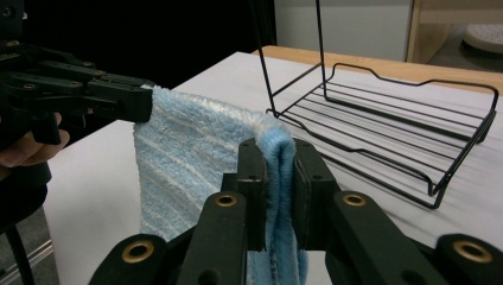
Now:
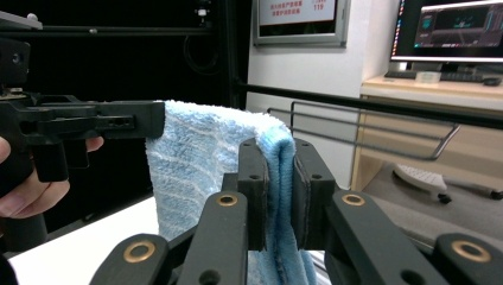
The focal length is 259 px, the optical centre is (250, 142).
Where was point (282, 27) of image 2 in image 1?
out of view
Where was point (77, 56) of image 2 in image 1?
out of view
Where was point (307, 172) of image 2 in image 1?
on the gripper
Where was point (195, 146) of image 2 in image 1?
moved
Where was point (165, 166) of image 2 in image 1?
moved
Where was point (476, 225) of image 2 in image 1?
out of view
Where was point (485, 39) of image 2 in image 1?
out of view
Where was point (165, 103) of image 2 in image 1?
moved
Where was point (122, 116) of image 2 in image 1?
moved
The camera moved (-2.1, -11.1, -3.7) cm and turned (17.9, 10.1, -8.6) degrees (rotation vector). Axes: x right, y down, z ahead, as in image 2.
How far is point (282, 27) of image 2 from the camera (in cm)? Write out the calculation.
Match in image 1: out of view, so can't triangulate
Depth ≈ 155.3 cm
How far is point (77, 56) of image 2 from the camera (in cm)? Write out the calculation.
Match in image 1: out of view, so can't triangulate
Depth ≈ 111.5 cm
